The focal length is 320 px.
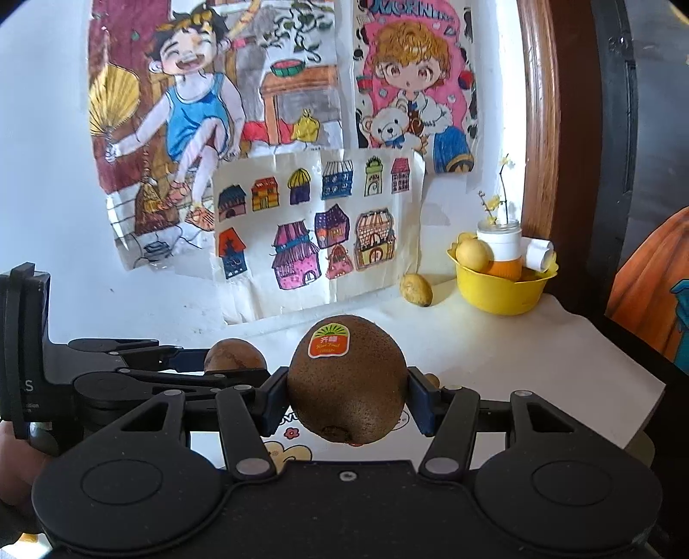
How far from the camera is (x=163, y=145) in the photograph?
358 millimetres

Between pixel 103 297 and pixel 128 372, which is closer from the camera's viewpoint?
pixel 128 372

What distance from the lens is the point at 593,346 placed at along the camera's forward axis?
44.3cm

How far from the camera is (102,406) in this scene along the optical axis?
118mm

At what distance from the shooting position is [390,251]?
582 mm

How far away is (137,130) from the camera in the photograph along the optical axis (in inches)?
12.91

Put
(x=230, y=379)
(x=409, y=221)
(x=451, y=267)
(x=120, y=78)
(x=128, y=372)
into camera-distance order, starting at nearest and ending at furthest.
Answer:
(x=128, y=372) < (x=230, y=379) < (x=120, y=78) < (x=409, y=221) < (x=451, y=267)

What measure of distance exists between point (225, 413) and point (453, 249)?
0.57m

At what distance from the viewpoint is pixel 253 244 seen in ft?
1.58

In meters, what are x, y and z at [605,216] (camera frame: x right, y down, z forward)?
(0.619, -0.192, 0.574)

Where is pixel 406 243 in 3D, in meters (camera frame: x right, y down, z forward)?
(0.109, -0.100, 0.592)

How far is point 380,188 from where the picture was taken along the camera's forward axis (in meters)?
0.52

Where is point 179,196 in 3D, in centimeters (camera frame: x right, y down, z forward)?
(-24.3, -14.5, 40.4)

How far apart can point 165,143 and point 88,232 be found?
0.18m

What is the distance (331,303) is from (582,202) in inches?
23.59

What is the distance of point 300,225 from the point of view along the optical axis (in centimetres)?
49.5

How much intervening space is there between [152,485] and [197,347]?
531 mm

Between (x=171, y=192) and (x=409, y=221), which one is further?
(x=409, y=221)

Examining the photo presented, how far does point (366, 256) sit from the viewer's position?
0.56 meters

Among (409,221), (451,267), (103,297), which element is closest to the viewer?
(103,297)

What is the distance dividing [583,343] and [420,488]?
1.872 ft

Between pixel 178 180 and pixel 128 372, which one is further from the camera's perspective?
pixel 178 180

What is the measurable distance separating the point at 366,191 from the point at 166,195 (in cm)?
31.6
